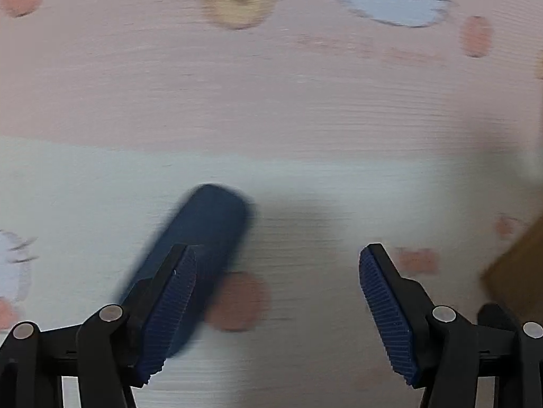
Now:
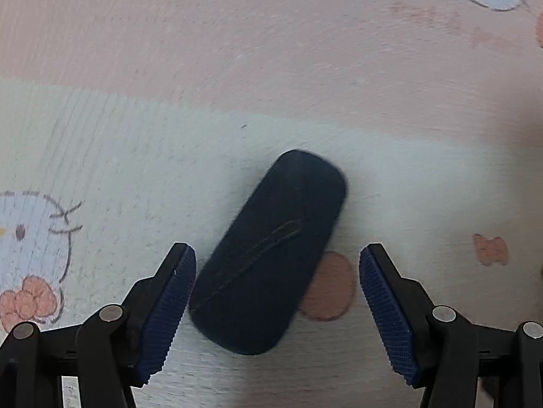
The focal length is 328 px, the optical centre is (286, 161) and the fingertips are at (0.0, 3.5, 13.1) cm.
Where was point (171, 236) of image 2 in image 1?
[107, 263]
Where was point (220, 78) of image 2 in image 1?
[148, 123]
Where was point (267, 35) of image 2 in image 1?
[186, 82]
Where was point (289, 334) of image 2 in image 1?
[201, 344]
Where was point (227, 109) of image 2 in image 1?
[153, 151]
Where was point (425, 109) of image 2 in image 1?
[344, 133]
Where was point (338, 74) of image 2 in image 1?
[252, 111]
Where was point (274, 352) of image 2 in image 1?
[190, 359]
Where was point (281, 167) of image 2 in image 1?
[194, 200]
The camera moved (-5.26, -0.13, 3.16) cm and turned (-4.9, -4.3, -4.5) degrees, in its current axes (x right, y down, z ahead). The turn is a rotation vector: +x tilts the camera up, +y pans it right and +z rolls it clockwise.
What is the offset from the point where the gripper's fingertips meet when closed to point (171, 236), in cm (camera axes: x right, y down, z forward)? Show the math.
Same point in image 1: (107, 263)
Lens distortion: too large to triangulate
Depth by eye: about 20.2 cm
Right of the camera: about -7.5 cm
Down from the camera: about 4.9 cm
From the fingertips = (right, down, depth) - fingertips = (-7.5, 4.9, 20.2) - (0.0, 3.5, 13.1) = (-7.5, 1.4, 7.1) cm
If I closed now, would that point be between the fingertips? no
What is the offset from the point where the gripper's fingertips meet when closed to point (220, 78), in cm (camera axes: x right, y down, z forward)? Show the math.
Same point in image 1: (148, 123)
Lens distortion: too large to triangulate
Depth by eye: about 28.6 cm
Right of the camera: about -5.9 cm
Down from the camera: about -7.4 cm
From the fingertips = (right, down, depth) - fingertips = (-5.9, -7.4, 28.6) - (0.0, 3.5, 13.1) = (-5.9, -10.9, 15.5) cm
If I closed now, would that point be between the fingertips? no
